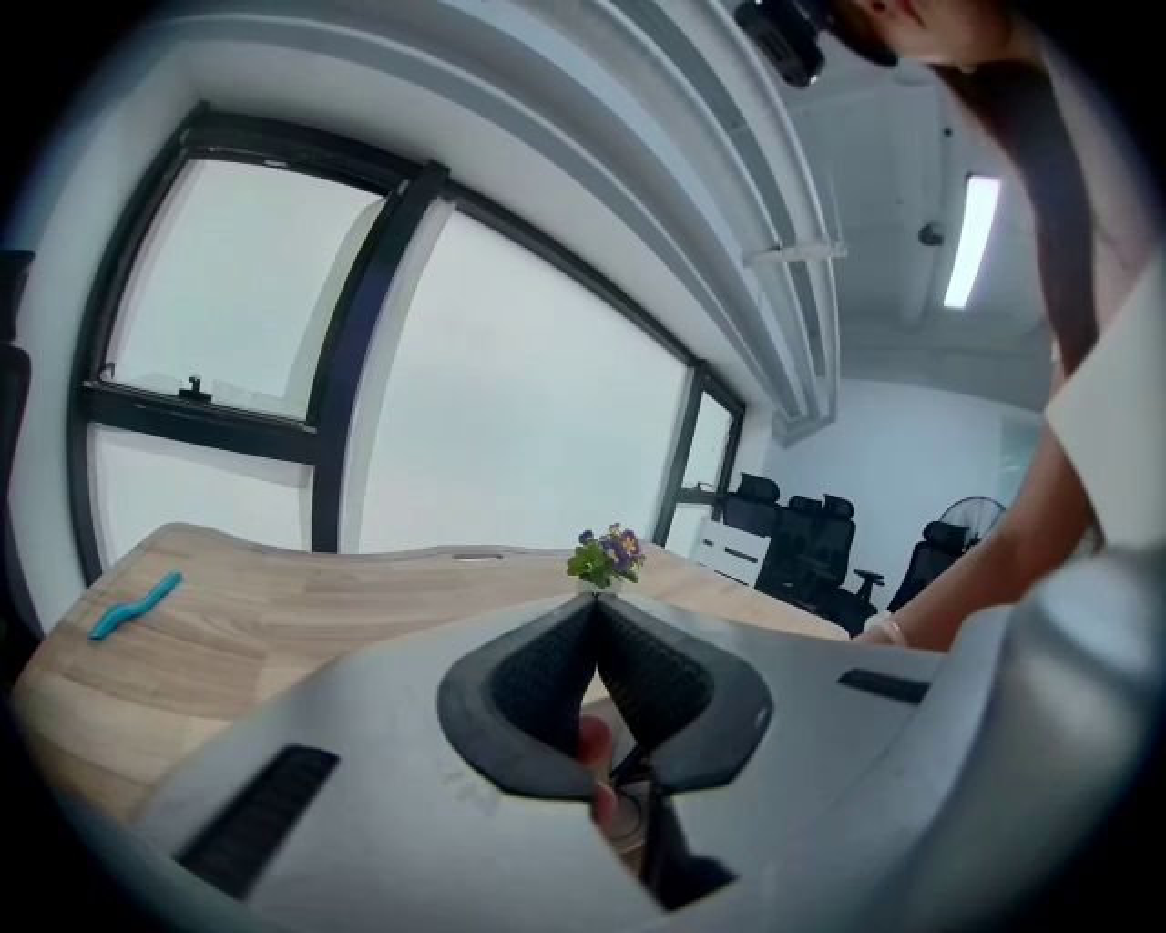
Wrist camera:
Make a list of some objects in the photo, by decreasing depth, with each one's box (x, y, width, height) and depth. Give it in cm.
- black office chair: [721, 474, 61, 65], 164.0 cm
- black office chair: [793, 494, 89, 140], 148.8 cm
- potted purple flower: [567, 523, 80, 69], 48.2 cm

